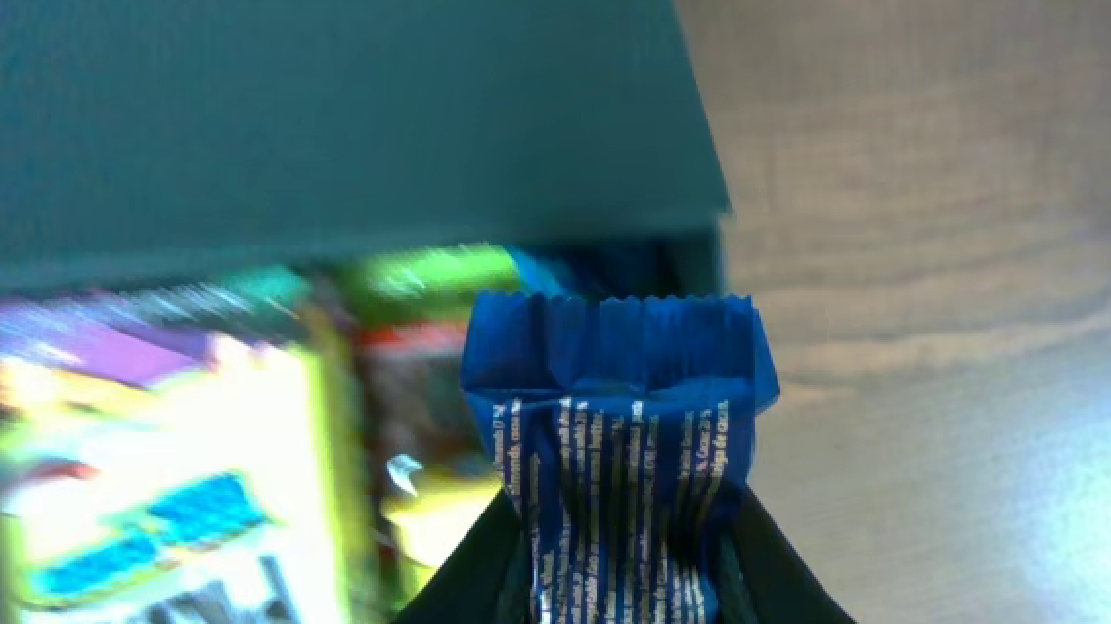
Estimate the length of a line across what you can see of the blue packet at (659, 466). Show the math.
Physical size ~ 2.9 cm
Edge pixels: (496, 463), (750, 468)
Size in the image = sqrt((750 - 496)**2 + (468 - 463)**2) = 254 px
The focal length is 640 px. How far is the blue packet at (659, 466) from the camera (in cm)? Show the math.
Depth = focal length * physical size / size in the image = 640 * 2.9 / 254 = 7.3 cm
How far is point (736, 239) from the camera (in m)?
0.266
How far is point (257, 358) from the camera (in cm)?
15.8
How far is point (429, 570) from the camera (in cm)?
17.3
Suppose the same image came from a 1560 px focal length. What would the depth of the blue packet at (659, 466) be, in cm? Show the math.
Depth = focal length * physical size / size in the image = 1560 * 2.9 / 254 = 17.8 cm
